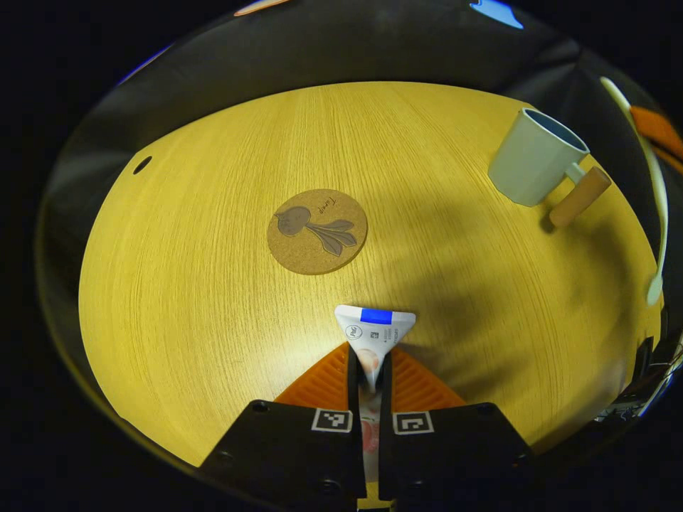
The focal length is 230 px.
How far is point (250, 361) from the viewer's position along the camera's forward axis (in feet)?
0.48

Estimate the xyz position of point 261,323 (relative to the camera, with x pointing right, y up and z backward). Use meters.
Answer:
(-0.062, -0.057, -0.159)

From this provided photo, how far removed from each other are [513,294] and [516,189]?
116mm

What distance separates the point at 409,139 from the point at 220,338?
1.002ft

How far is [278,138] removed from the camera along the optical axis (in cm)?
25.6

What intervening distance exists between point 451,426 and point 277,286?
15.2cm

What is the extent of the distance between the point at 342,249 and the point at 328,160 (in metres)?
0.12

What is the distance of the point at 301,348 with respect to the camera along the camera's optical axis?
0.15 meters

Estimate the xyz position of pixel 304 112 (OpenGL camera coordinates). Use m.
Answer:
(-0.069, 0.255, -0.288)

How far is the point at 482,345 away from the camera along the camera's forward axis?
5.19 inches

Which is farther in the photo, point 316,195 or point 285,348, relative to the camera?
point 316,195

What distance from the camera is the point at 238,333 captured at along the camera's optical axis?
15.7 centimetres

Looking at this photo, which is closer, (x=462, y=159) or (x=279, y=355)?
(x=279, y=355)

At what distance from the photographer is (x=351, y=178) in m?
0.21

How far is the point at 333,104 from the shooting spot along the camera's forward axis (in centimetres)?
29.2

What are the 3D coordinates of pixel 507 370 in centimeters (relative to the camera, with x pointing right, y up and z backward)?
(12.4, -10.2, -11.9)

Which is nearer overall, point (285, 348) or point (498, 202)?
point (285, 348)

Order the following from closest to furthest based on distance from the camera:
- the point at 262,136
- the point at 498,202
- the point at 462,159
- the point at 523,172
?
the point at 523,172
the point at 498,202
the point at 462,159
the point at 262,136

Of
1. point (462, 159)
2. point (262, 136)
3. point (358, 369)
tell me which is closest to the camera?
point (358, 369)

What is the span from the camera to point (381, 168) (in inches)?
8.27

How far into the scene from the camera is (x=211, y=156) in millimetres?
259

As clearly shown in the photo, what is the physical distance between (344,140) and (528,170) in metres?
0.20

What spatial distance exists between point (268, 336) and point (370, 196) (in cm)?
15.5
